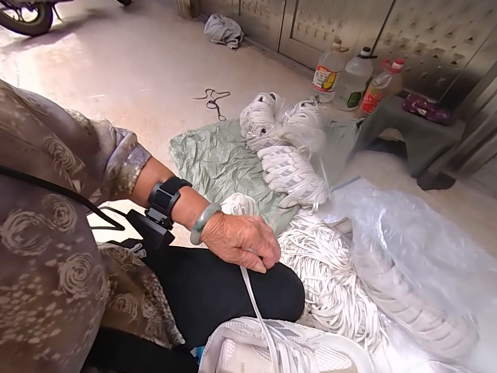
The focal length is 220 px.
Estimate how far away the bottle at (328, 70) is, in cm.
141.9
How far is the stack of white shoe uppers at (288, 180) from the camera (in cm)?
94.6
